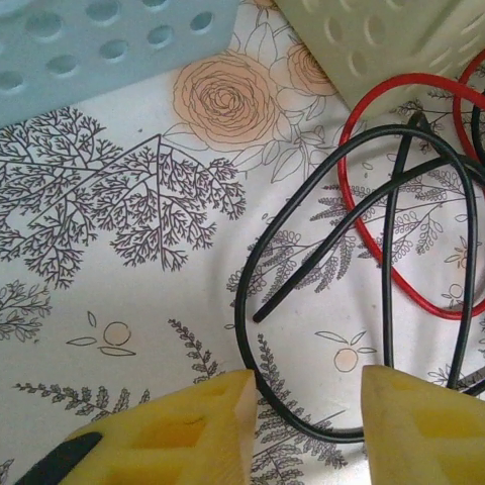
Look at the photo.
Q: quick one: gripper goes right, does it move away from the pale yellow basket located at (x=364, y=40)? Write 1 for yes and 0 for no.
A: 0
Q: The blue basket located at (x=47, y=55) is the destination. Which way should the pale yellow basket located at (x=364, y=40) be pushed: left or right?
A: left
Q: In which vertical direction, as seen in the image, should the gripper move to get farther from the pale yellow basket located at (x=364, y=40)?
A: down
